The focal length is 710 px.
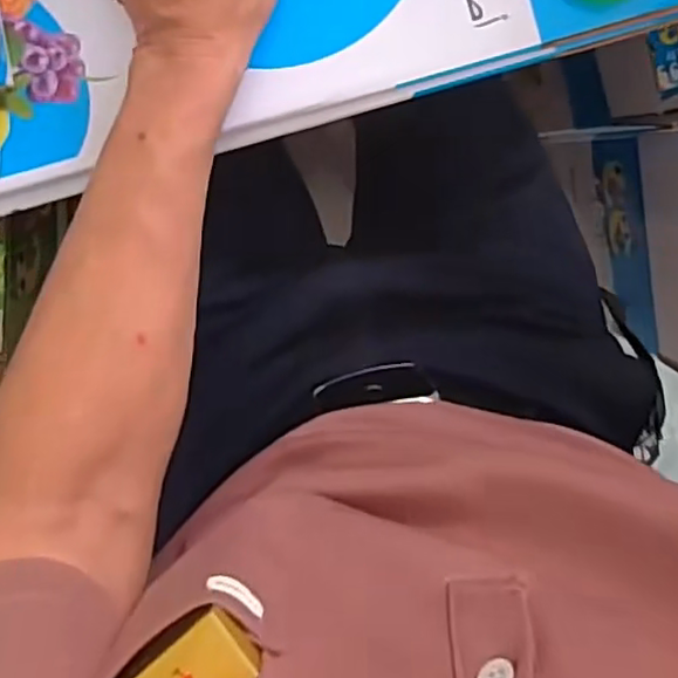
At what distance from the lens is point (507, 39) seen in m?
0.384

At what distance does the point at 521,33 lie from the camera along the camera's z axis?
0.383 m

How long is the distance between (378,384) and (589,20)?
0.243 m

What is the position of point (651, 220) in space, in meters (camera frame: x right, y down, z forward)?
(0.287, -0.114, 0.647)

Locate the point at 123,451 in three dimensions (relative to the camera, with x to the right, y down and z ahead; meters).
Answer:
(-0.096, 0.044, 0.337)

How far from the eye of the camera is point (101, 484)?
33.5 centimetres

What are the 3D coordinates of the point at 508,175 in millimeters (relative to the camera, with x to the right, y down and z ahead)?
(123, -122, 502)

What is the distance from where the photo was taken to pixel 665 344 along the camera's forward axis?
676 millimetres

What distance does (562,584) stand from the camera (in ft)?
0.872

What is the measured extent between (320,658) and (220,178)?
0.300 meters

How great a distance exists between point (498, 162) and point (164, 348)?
28.0 cm

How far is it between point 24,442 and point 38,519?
0.031 metres

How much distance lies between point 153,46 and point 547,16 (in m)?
0.225

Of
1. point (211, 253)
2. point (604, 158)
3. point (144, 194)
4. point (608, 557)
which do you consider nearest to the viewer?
point (608, 557)

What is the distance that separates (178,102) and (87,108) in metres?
0.087

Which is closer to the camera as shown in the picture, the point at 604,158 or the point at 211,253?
the point at 211,253

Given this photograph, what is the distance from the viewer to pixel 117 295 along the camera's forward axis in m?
0.325

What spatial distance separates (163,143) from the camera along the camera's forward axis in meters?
0.325

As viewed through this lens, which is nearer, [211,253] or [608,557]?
[608,557]

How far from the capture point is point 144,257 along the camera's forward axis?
32.9 centimetres

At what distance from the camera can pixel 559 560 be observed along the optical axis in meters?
0.276

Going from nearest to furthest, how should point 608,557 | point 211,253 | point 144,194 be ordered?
point 608,557 < point 144,194 < point 211,253
